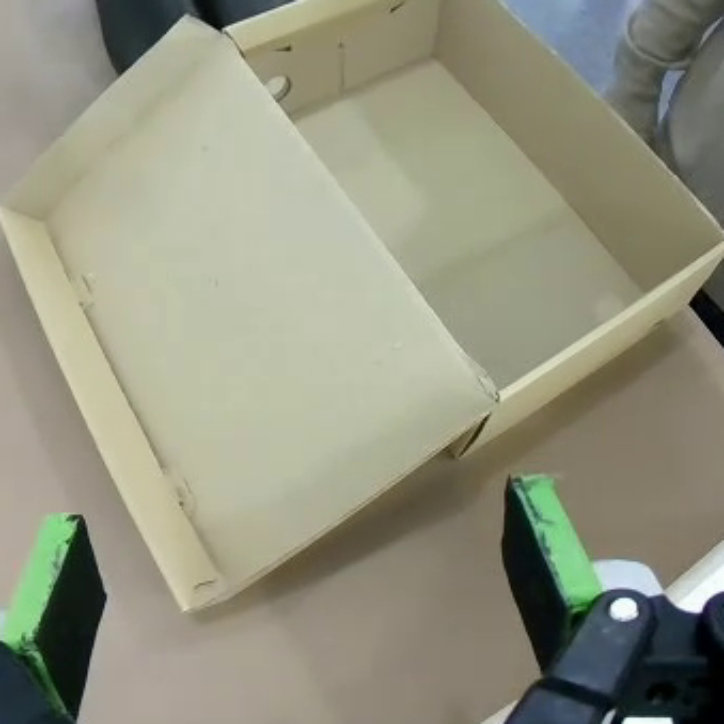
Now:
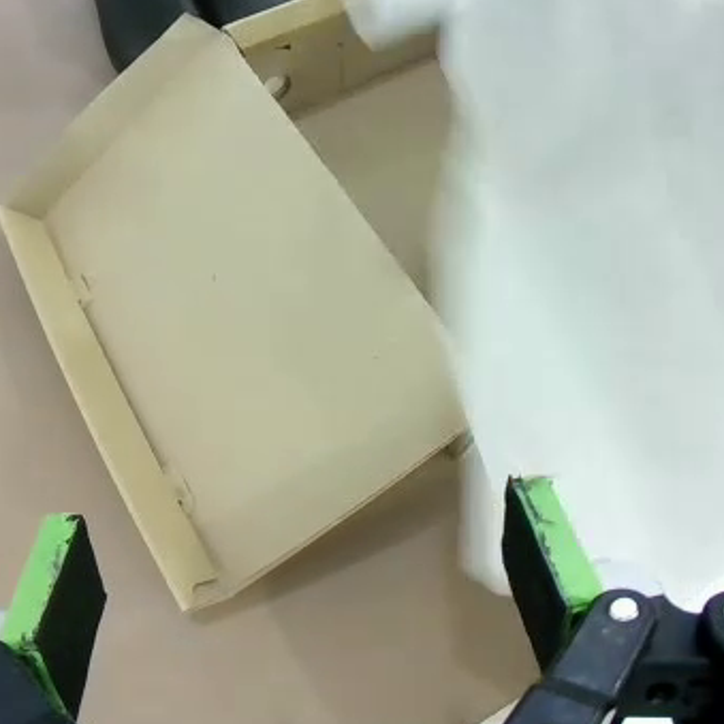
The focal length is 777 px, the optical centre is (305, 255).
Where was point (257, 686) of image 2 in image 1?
[257, 686]
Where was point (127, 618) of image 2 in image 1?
[127, 618]
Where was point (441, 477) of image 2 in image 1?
[440, 476]
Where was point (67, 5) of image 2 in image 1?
[68, 6]
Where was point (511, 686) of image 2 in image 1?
[512, 686]
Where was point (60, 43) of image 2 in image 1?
[61, 45]
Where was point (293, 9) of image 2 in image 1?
[294, 11]
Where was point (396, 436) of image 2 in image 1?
[396, 437]
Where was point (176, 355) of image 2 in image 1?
[177, 356]
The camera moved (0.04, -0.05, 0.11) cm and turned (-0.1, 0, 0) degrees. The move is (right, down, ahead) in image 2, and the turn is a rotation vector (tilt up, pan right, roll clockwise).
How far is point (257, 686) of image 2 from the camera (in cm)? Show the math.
Match in image 1: (257, 686)
Lens distortion: too large to triangulate
Estimated depth ≈ 42.6 cm
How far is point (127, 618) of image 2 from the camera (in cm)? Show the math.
Match in image 1: (127, 618)
Lens distortion: too large to triangulate
Estimated depth ≈ 44.8 cm
